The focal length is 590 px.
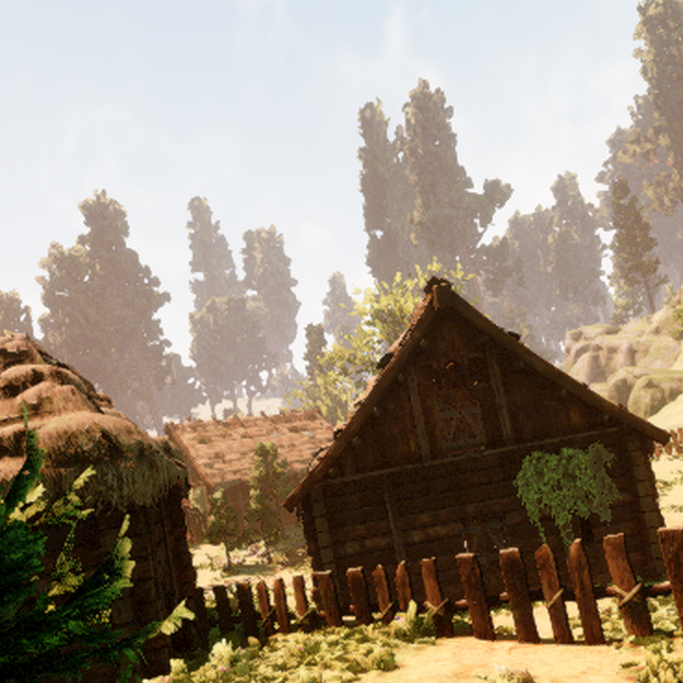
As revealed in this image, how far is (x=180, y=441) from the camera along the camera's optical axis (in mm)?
37662

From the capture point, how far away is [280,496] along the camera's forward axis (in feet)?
113

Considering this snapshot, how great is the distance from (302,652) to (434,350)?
8.96 meters

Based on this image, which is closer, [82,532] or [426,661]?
[426,661]

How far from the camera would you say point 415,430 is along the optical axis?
47.9ft

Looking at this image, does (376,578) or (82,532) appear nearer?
(376,578)

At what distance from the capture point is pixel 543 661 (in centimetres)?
623

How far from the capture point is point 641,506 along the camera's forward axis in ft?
44.3

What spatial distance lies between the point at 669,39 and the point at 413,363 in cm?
9052

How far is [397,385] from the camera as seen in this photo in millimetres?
14845

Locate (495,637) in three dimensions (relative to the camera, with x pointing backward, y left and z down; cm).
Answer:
(-734, -205, 396)

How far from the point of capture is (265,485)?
3707 cm

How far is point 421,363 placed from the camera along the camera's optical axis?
14.9 metres

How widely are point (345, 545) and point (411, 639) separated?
21.0ft

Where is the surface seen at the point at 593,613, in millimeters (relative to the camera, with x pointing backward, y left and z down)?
(-6672, -3037, 3289)

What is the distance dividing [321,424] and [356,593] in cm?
3667

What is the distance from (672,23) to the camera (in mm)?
84899

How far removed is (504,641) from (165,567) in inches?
289

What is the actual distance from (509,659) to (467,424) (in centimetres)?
845

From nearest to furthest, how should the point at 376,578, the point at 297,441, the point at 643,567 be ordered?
the point at 376,578
the point at 643,567
the point at 297,441

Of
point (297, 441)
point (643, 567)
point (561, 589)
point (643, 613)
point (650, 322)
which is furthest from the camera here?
point (650, 322)

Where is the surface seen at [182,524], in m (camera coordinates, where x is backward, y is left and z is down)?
(-14.56, 4.05, 4.73)

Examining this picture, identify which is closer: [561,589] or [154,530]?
[561,589]
